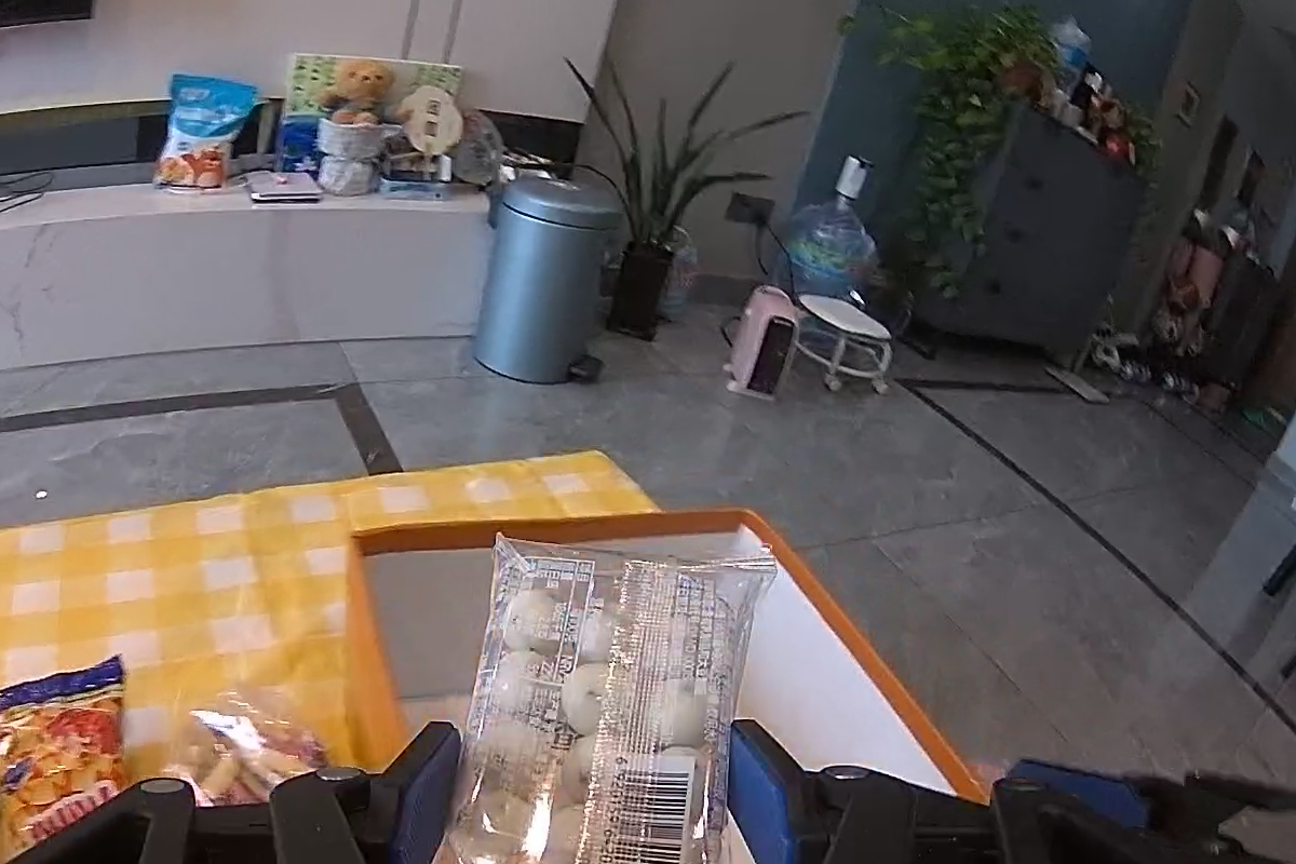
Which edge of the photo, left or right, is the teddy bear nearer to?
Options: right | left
left
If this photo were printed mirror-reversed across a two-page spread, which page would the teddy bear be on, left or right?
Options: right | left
right
